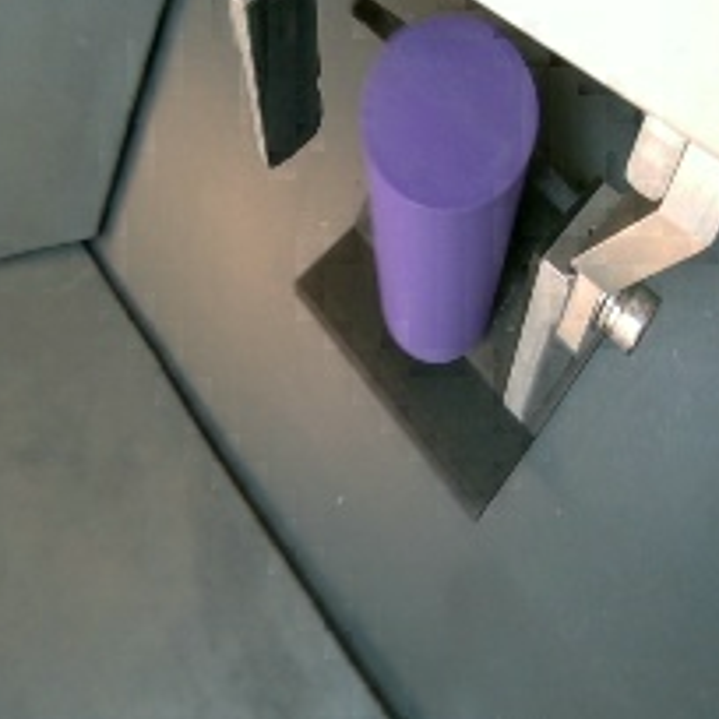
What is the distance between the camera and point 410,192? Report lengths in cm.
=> 14.7 centimetres.
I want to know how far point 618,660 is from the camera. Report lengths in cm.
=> 24.5 centimetres.
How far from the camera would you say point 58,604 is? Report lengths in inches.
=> 12.8 inches.
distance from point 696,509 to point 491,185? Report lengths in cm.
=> 15.1 centimetres.
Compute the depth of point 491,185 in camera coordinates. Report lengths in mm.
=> 145 millimetres.
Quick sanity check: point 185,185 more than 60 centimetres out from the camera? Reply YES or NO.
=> NO.
